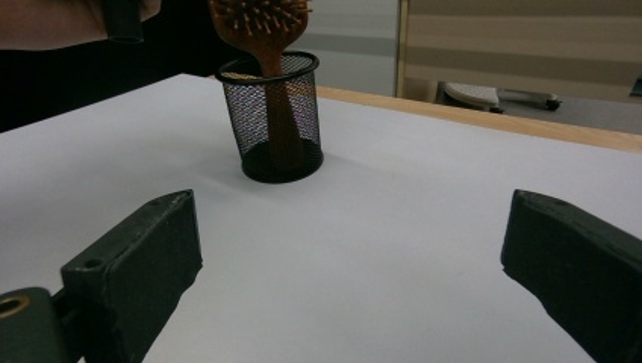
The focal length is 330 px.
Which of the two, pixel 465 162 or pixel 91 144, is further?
pixel 91 144

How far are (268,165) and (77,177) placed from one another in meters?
0.21

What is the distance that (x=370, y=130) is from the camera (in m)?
0.39

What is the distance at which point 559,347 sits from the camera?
16.5 cm

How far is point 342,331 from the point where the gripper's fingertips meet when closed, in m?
0.10

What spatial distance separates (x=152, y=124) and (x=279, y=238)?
307 mm

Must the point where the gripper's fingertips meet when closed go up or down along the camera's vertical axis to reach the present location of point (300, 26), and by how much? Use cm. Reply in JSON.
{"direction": "up", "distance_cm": 13.9}

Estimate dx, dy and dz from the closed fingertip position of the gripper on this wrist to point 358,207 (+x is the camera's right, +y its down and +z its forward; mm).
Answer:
(22, 15, 157)

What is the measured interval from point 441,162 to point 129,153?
345 mm

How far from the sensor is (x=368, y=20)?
55.18 inches

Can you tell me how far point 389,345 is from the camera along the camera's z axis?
17.3 centimetres

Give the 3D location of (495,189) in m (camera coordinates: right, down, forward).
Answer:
(0.148, 0.007, 0.276)

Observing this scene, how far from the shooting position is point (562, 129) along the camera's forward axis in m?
0.40

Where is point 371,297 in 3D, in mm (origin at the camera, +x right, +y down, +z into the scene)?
(31, 70, 198)

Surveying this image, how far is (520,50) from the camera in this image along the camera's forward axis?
118.6 centimetres

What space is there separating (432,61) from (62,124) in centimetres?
131.4

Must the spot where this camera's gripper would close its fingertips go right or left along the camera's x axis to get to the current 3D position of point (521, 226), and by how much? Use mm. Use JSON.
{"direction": "right", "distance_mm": 45}

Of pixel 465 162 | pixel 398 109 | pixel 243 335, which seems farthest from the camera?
pixel 398 109

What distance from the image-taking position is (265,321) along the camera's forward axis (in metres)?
0.19

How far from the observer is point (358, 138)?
1.215 feet

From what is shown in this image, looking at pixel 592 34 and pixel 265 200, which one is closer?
pixel 265 200

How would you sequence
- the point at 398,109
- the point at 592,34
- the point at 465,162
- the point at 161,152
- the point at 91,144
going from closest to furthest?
1. the point at 465,162
2. the point at 161,152
3. the point at 91,144
4. the point at 398,109
5. the point at 592,34

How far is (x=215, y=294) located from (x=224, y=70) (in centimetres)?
19.3

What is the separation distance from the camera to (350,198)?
0.28 m

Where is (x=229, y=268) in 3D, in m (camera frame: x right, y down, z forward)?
(-0.062, 0.060, 0.225)

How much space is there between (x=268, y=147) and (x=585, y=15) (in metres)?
1.25

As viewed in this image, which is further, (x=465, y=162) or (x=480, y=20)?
(x=480, y=20)
